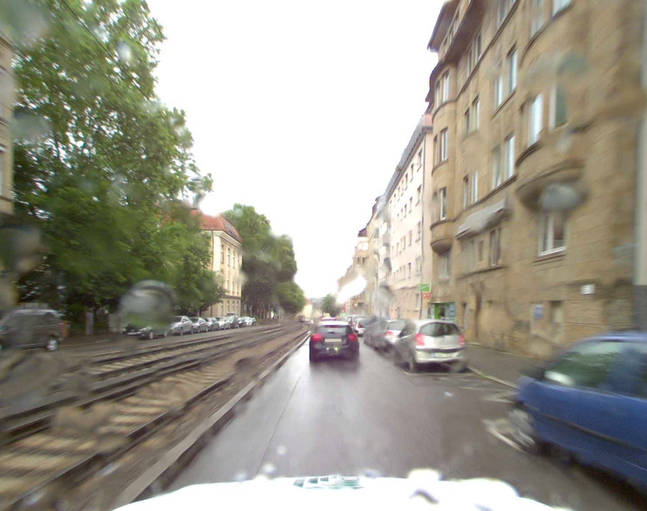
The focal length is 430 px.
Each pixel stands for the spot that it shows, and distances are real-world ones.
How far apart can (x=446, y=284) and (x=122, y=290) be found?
1864 centimetres

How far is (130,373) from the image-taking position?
10993 millimetres

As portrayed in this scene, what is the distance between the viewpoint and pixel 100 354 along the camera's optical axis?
13877 mm

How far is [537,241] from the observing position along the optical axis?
14.3 m

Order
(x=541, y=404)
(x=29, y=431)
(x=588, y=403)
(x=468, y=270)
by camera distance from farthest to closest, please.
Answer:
(x=468, y=270) > (x=29, y=431) > (x=541, y=404) > (x=588, y=403)

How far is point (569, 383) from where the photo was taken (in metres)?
4.06

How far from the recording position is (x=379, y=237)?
2367 inches

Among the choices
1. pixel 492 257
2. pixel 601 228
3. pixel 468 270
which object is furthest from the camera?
pixel 468 270

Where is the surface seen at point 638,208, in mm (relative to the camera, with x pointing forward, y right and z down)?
(10507, 7560, -1062)

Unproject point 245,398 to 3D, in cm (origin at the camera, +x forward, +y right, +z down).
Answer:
(743, -141, 256)

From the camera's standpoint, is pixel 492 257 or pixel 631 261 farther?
pixel 492 257

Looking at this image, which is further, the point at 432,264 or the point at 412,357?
the point at 432,264

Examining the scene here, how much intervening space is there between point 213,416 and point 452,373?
7.53 m

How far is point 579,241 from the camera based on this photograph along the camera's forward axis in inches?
462

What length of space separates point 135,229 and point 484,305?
27059 millimetres

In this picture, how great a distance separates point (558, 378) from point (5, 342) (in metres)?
17.5

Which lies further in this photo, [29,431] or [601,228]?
[601,228]

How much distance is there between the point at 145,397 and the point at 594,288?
35.6 ft

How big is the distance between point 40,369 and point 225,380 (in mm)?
5224

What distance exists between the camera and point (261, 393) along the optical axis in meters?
8.35

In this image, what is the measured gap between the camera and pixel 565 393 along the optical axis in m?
3.93

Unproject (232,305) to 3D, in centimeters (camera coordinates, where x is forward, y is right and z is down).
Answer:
(7090, -1527, 841)

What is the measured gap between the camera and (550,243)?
538 inches
